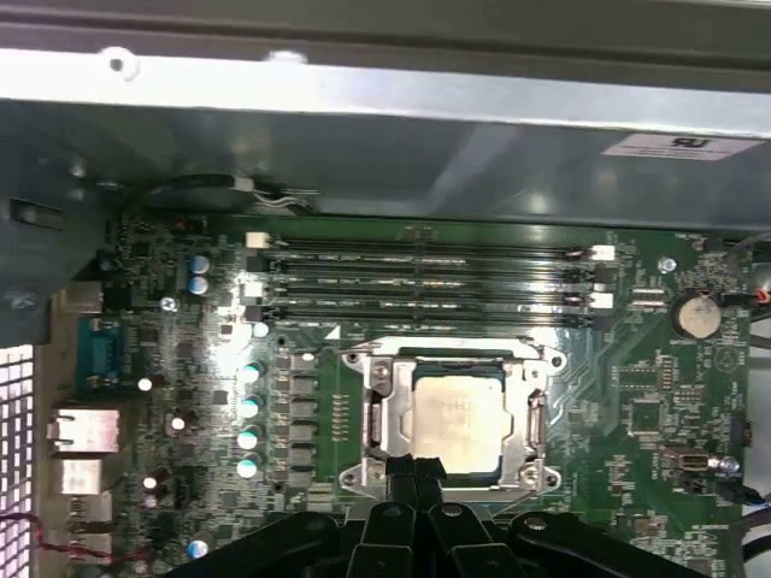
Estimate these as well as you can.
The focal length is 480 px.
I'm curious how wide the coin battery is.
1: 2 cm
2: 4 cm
1
